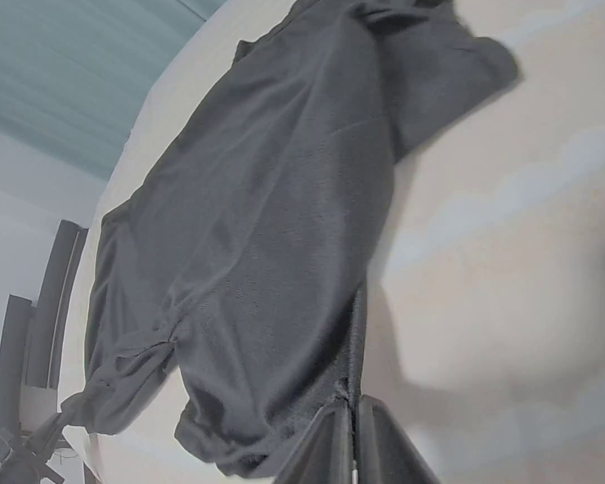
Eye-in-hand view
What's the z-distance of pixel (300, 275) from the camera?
0.118m.
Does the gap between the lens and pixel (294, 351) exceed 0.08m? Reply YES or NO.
YES.
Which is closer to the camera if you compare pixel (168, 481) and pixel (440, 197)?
Pixel (440, 197).
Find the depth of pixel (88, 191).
2.117m.
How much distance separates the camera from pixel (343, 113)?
0.114m.
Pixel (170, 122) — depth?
0.485m.
